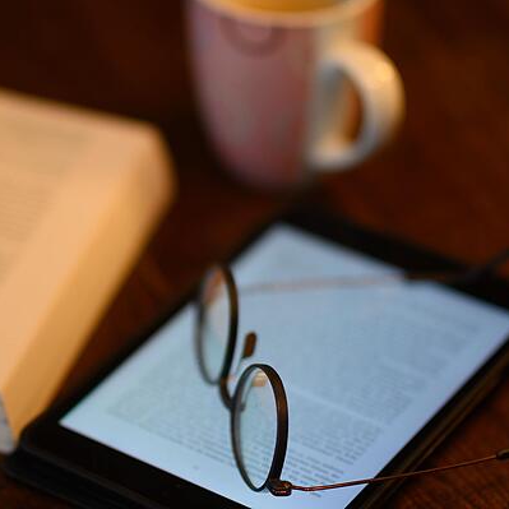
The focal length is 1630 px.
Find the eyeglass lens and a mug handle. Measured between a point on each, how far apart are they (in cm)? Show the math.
Eyeglass lens: pixel (255, 427), depth ≈ 54.1 cm
Mug handle: pixel (371, 102), depth ≈ 63.4 cm
Offset across the image ≈ 12.7 cm
Depth offset = 63.4 - 54.1 = 9.3 cm
Straight-line distance = sqrt(offset across the image^2 + depth offset^2) = sqrt(12.7^2 + 9.3^2) = 15.7 cm
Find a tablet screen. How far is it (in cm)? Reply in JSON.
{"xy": [320, 370], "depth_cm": 58.3}
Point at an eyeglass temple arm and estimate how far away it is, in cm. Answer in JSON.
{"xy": [482, 459], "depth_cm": 53.5}
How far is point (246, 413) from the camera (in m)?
0.544
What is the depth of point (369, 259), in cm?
62.9
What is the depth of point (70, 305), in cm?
61.9
